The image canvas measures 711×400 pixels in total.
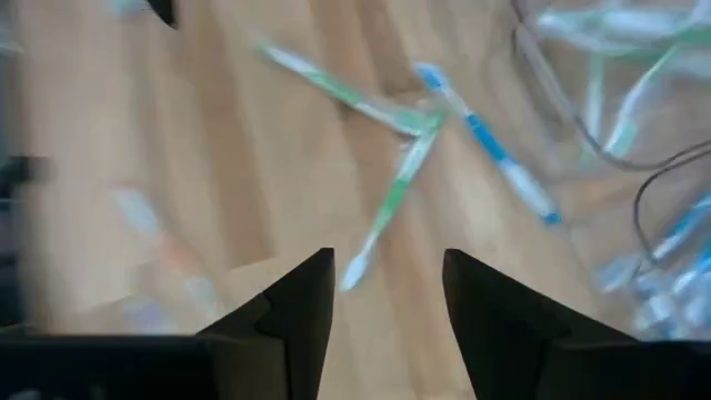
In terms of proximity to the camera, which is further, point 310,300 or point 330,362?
point 330,362

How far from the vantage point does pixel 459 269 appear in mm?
91

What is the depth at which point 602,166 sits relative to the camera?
0.306 meters

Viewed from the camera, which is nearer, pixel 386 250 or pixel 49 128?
pixel 386 250

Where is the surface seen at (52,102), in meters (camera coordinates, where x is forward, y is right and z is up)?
(0.380, -0.322, 0.105)

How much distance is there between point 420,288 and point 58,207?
36.5 cm

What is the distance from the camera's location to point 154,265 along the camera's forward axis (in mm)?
339

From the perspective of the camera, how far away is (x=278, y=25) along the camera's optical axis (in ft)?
1.193

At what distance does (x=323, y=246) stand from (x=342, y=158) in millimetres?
82

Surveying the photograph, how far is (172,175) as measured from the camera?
1.152 ft

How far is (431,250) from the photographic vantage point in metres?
0.313

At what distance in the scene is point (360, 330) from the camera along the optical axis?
1.013ft

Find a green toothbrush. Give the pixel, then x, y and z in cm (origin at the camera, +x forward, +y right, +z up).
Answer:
[391,202], at (32.3, 3.2, -0.1)

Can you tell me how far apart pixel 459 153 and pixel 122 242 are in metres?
0.329

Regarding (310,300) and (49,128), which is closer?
(310,300)

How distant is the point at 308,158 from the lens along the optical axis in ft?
1.110

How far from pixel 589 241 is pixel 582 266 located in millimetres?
21

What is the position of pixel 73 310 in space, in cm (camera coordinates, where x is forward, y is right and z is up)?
(34.0, -26.8, -10.4)
